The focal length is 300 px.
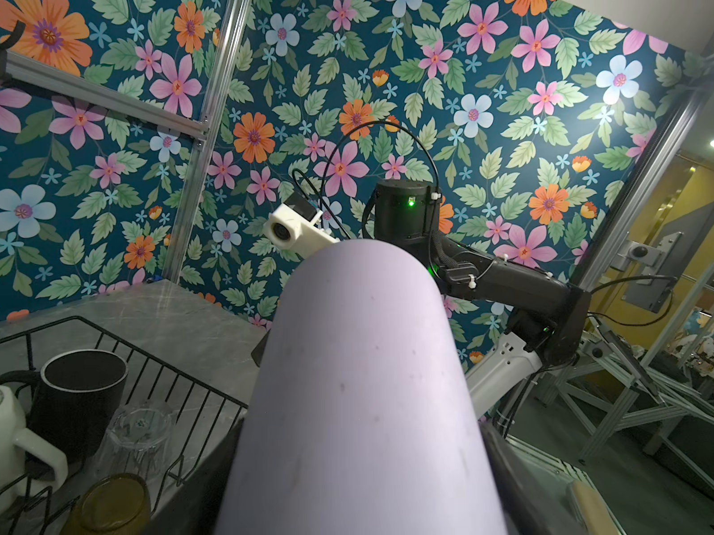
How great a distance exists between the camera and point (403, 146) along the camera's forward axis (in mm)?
746

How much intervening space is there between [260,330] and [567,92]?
921 mm

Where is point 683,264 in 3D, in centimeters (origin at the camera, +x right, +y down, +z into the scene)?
(60.3, -0.6, 53.4)

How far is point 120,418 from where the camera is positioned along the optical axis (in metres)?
0.344

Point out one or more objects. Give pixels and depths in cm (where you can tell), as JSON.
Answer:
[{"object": "lilac tumbler", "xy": [358, 370], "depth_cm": 7.3}, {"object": "clear glass", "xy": [140, 430]}]

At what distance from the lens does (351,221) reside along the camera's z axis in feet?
2.643

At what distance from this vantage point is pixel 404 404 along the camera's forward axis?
6.8cm

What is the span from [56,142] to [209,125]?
335 millimetres

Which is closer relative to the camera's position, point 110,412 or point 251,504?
point 251,504

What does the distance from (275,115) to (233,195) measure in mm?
234

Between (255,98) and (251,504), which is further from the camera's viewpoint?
(255,98)

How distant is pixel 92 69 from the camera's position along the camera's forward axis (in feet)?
1.756

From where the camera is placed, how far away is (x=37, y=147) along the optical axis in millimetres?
511

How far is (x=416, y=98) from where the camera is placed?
2.375 feet

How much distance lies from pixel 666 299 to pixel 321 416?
2.406 feet

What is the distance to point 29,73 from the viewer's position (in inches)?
17.32

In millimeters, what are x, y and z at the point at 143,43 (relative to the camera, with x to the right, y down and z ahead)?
(-411, -405, 595)

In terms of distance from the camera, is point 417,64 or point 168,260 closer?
point 417,64
